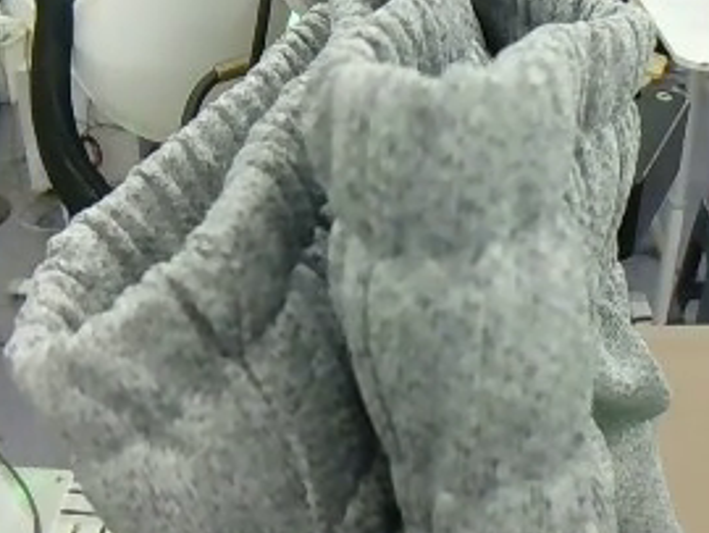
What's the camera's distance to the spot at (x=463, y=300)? 7.2 cm
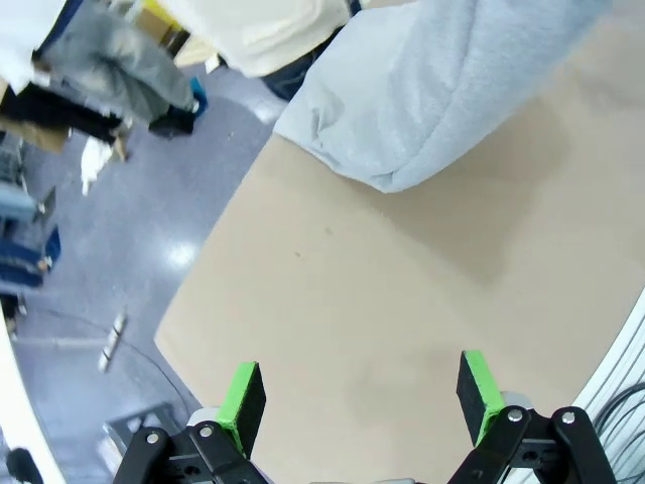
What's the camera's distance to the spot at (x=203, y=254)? 61.3 cm
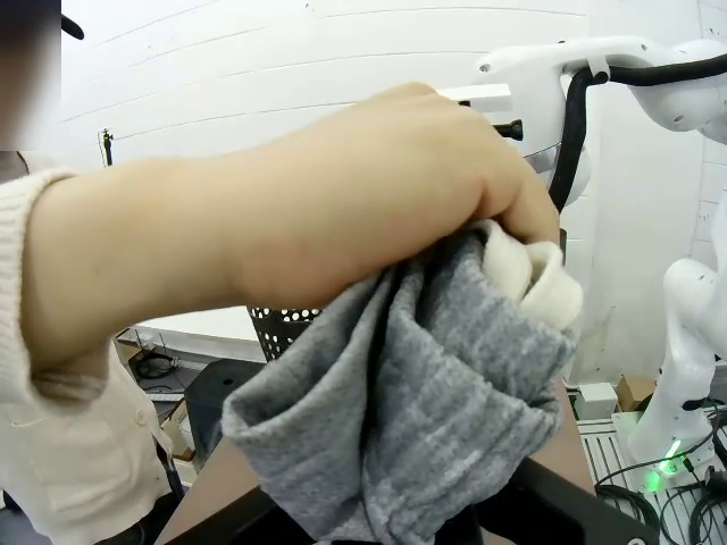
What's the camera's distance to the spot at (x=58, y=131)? 190.6 cm
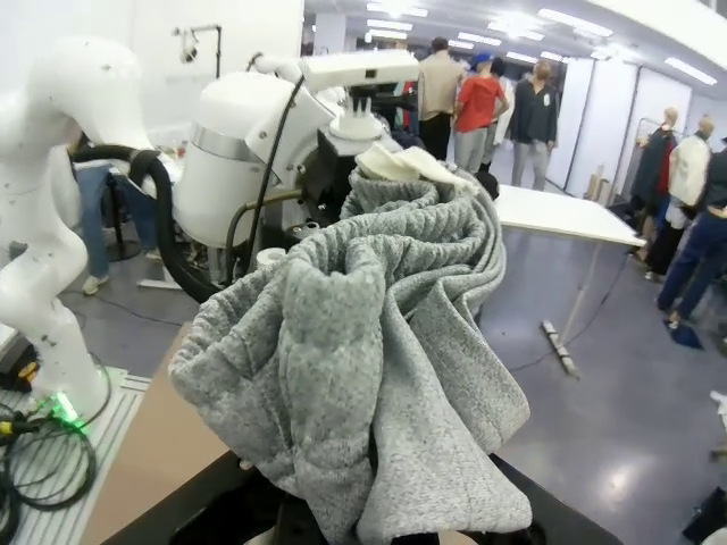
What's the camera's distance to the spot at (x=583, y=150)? 494.2 cm
